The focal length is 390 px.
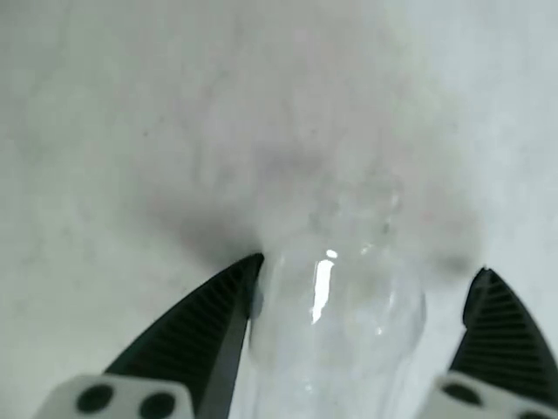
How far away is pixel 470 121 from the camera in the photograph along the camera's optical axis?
0.117m

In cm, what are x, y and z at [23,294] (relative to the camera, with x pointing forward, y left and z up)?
(13.7, 8.7, -3.1)

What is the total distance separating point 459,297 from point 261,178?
0.270ft

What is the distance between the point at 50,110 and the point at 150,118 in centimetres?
2.8

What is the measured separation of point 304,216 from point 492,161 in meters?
0.060

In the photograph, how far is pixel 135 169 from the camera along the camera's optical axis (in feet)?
0.398

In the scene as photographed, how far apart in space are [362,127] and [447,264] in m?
0.057

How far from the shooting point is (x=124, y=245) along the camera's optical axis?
0.131 m

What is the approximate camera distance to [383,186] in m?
0.124

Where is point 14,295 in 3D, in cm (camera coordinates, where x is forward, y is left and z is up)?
(13.7, 9.0, -3.1)

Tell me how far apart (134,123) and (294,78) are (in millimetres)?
48

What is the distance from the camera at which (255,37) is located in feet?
0.355

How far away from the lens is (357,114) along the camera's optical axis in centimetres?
11.6

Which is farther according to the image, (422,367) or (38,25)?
(422,367)

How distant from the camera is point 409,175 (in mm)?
123

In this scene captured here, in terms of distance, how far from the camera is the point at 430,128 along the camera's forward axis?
0.118 m

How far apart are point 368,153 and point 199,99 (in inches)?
2.07

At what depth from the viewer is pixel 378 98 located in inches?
4.51

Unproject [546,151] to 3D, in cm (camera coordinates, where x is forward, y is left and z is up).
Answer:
(12.1, -8.3, 1.7)
